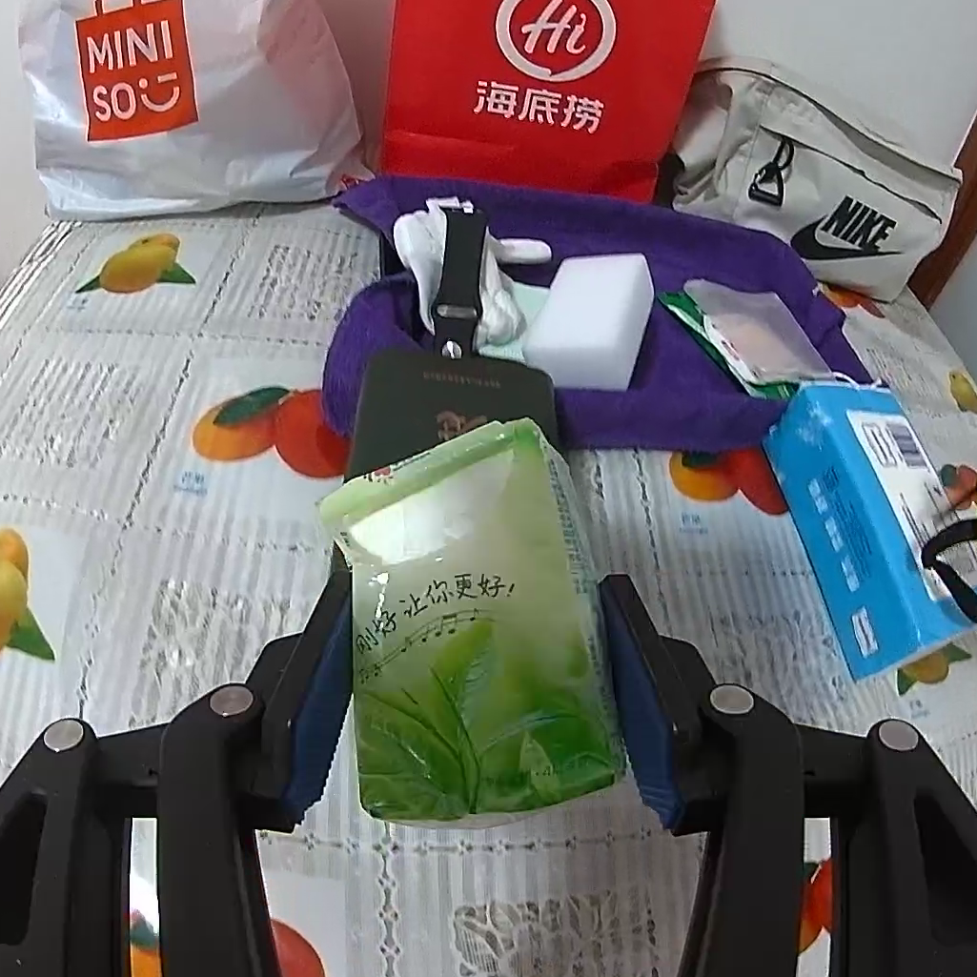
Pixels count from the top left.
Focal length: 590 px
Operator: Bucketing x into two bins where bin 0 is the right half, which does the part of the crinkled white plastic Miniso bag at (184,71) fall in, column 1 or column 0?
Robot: Column 1
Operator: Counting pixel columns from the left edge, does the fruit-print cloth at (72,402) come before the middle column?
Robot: Yes
